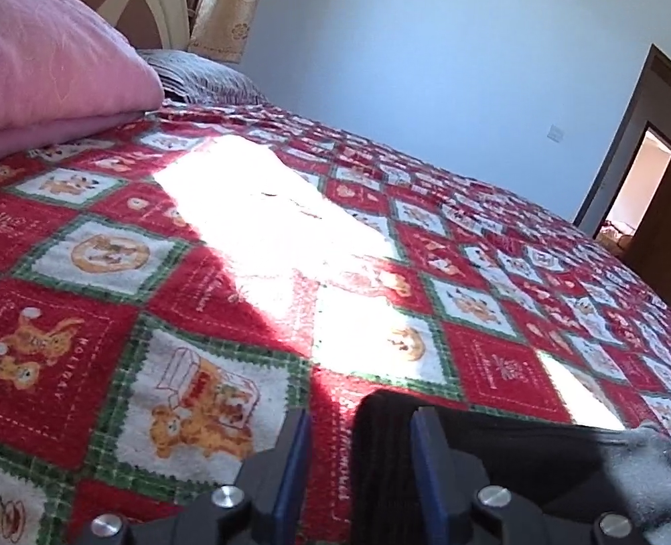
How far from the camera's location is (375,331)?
0.267 meters

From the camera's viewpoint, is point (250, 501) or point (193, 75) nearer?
point (250, 501)

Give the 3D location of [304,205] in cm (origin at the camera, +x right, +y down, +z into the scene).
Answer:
(-3.6, -7.7, 46.2)

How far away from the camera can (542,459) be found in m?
0.172

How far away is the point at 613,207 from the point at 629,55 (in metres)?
2.599

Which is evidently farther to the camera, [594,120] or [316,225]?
[594,120]

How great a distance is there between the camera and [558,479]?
0.168 metres

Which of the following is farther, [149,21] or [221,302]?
[149,21]

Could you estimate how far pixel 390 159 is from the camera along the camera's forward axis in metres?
1.131

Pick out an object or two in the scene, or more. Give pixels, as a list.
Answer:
- black folded band [505,461]

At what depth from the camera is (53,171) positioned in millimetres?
318

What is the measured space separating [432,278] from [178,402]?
0.948 feet

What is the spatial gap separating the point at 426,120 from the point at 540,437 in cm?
235.7

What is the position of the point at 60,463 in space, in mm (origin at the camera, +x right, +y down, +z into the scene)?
(-113, 73, 125)

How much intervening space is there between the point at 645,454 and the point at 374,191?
516 mm

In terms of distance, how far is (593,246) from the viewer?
4.234 ft

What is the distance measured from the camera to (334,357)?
0.229 m

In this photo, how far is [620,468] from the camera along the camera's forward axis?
7.51 inches
